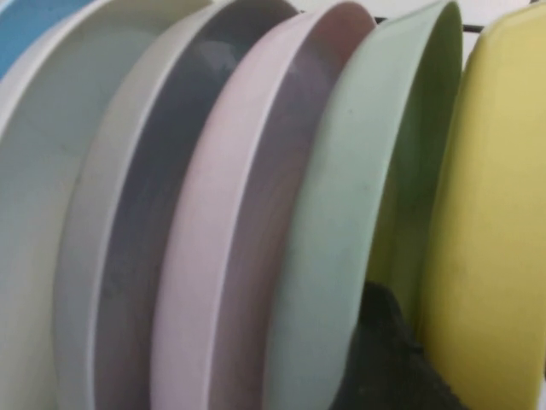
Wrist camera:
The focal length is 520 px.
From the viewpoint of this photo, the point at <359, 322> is 91 millimeters away.
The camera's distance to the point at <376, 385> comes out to 71 millimeters.
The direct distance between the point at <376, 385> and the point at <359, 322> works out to 21 millimeters.
